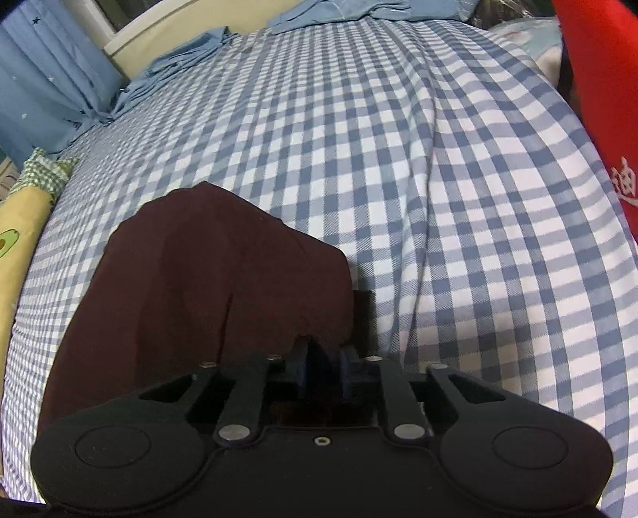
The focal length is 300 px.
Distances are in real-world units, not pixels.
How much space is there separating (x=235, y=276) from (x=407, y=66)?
416 mm

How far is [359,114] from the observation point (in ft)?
1.150

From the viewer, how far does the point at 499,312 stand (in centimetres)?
19.7

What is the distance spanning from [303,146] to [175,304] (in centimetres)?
25.4

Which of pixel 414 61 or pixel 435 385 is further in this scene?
pixel 414 61

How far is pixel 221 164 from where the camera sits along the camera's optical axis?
386 mm

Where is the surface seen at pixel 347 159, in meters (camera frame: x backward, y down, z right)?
(-0.315, -0.130, 0.029)

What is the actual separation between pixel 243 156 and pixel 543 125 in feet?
1.270

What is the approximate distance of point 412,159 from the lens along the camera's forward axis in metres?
0.263

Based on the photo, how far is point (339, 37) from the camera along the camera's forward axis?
0.520 m

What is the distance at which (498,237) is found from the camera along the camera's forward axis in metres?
0.222

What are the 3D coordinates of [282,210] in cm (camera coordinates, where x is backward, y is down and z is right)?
(-30.6, -6.8, -4.0)

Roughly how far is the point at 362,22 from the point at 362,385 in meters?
0.804

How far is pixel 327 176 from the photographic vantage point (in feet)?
1.022

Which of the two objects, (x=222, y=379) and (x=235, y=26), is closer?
(x=222, y=379)

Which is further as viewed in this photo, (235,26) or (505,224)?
(235,26)

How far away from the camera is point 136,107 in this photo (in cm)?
77.5
